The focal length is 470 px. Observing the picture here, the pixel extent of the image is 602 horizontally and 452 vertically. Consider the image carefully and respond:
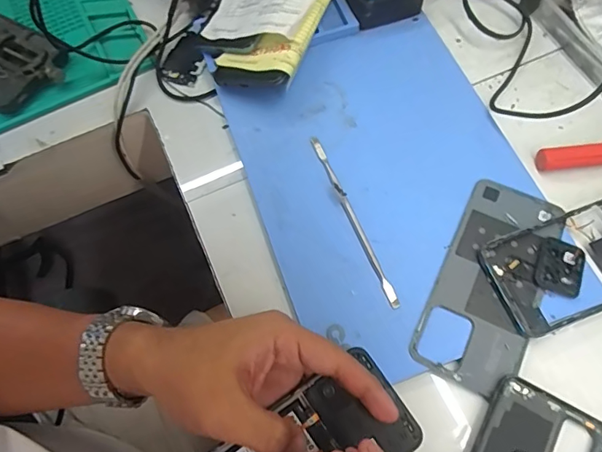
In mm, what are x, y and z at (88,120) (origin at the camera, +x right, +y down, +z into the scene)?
(-199, -99, 439)

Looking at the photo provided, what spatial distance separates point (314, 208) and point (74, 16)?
34.2 centimetres

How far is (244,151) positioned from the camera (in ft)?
1.351

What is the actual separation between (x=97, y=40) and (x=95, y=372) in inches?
13.02

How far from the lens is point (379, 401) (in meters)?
0.285

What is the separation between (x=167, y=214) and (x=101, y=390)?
38.03 inches

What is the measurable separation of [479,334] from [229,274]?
19.1 centimetres

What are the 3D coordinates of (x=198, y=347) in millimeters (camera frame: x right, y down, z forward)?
(-62, 74, 285)

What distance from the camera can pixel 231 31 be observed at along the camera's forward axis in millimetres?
425

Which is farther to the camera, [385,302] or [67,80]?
[67,80]

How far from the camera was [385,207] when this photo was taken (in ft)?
1.247

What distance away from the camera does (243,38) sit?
415mm

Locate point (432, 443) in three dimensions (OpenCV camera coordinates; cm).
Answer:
(8.9, 14.7, 31.7)

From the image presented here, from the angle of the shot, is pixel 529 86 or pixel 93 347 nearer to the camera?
pixel 93 347

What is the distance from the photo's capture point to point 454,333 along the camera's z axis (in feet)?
1.108

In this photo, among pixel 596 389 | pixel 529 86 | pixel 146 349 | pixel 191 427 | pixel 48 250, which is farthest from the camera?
pixel 48 250

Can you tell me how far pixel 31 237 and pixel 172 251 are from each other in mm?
344

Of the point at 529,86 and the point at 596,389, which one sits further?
the point at 529,86

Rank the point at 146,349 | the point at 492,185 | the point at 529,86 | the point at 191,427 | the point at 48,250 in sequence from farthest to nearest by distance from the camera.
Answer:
the point at 48,250
the point at 529,86
the point at 492,185
the point at 146,349
the point at 191,427

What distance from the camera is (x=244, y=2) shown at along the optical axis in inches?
17.18

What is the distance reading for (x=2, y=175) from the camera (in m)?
0.431

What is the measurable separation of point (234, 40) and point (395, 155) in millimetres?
176

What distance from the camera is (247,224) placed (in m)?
0.388
